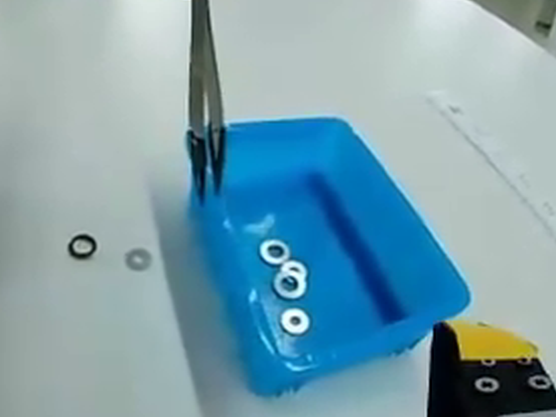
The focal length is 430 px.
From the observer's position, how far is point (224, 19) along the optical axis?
53.5 centimetres

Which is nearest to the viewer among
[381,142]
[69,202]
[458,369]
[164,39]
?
[458,369]

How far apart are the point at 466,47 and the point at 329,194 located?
0.533 metres

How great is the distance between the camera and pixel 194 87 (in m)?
0.164

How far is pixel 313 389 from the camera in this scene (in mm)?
218

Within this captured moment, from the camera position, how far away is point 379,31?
62.2 cm

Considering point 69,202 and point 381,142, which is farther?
point 381,142

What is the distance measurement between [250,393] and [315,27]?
51.6cm

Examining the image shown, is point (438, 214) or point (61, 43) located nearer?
point (438, 214)

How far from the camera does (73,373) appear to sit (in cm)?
18.9

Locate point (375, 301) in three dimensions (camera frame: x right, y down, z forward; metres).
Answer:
(0.063, 0.060, 0.264)

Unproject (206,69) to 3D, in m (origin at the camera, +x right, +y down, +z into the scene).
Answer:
(-0.027, -0.054, 0.158)

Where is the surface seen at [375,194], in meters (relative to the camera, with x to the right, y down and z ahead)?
(0.066, -0.008, 0.281)

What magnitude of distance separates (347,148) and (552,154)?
0.348 metres

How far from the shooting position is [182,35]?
47.9cm

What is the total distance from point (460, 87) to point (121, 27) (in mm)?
457

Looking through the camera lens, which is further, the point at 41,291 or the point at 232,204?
the point at 232,204

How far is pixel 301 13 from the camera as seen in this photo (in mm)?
608

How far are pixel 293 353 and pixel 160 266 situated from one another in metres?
0.094

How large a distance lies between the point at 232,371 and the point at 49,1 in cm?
56.8

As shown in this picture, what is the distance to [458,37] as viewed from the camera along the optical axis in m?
0.708

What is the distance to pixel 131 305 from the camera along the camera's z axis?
0.227 meters

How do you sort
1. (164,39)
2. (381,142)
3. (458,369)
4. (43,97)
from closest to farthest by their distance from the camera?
1. (458,369)
2. (43,97)
3. (381,142)
4. (164,39)
